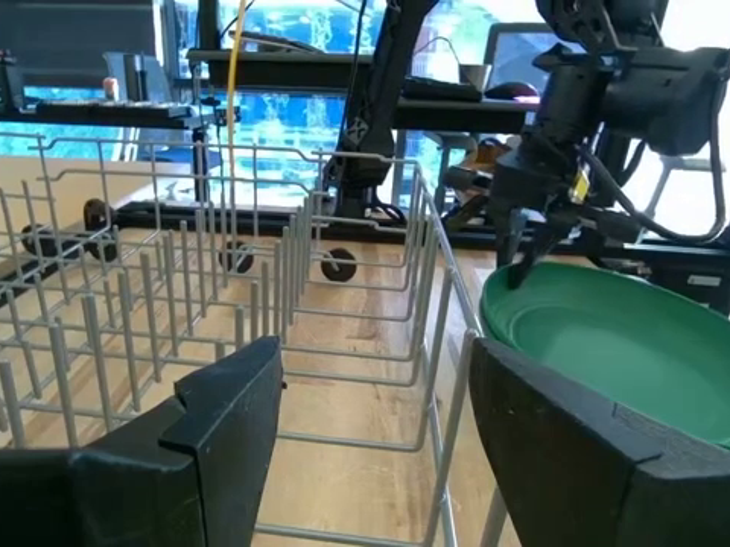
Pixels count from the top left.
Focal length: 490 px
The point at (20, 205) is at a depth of 26.7 inches.
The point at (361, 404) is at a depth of 14.6 inches.
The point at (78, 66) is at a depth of 80.9 inches.
